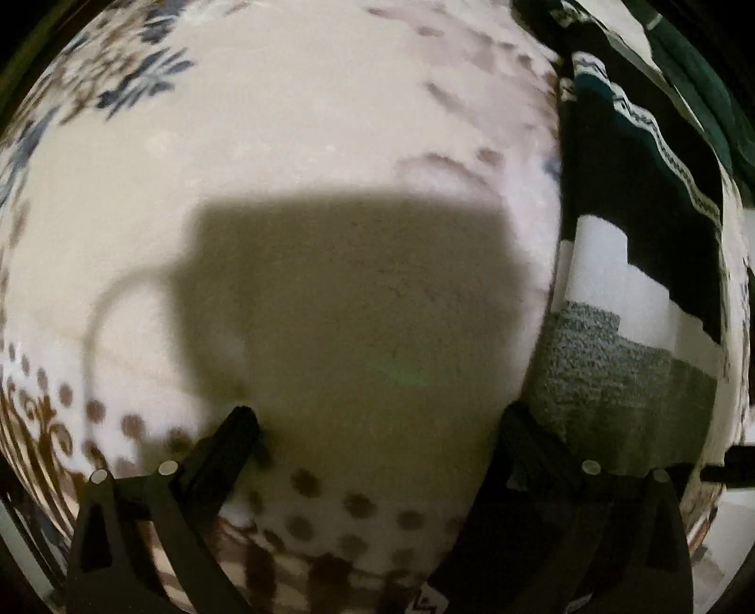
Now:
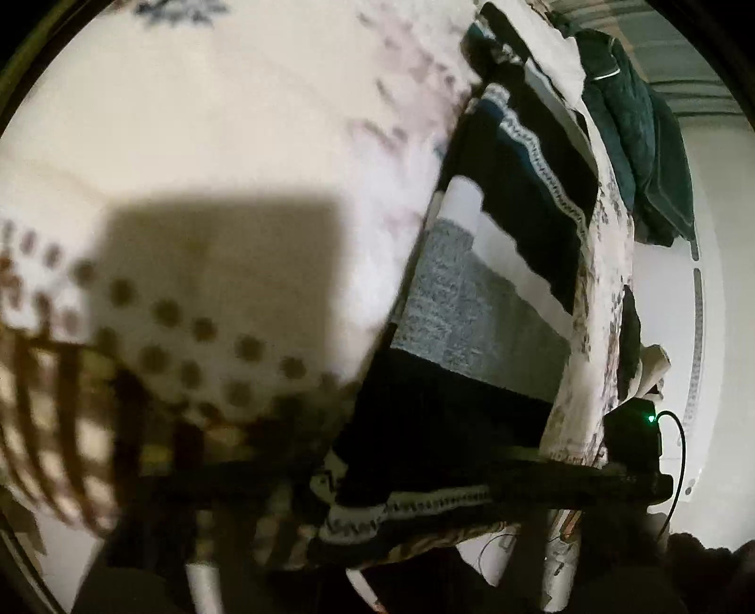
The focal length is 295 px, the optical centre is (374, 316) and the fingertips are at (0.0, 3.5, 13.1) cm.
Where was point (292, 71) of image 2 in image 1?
[299, 101]
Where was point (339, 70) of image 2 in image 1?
[368, 80]
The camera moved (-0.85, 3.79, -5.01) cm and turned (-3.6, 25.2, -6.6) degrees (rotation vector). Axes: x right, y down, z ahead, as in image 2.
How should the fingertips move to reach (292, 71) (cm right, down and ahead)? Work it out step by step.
Match in image 1: (299, 101)
Lens distortion: too large to triangulate
Depth by eye ≈ 11.5 cm
Right of the camera ≈ -4.5 cm
Down from the camera ≈ -13.5 cm
From the fingertips = (right, down, depth) - fingertips = (-4.5, -13.5, 11.5) - (0.0, 3.5, 13.1) = (-4.5, -17.0, -1.6) cm
Is that point where the fingertips would close? no
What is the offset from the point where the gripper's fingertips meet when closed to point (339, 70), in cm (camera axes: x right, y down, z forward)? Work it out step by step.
Match in image 1: (368, 80)
Lens distortion: too large to triangulate
Depth by eye ≈ 13.0 cm
Right of the camera ≈ -2.1 cm
Down from the camera ≈ -14.8 cm
From the fingertips = (right, down, depth) - fingertips = (-2.1, -14.8, 13.0) - (0.0, 3.5, 13.1) = (-2.1, -18.3, -0.1) cm
Is that point where the fingertips would close? no
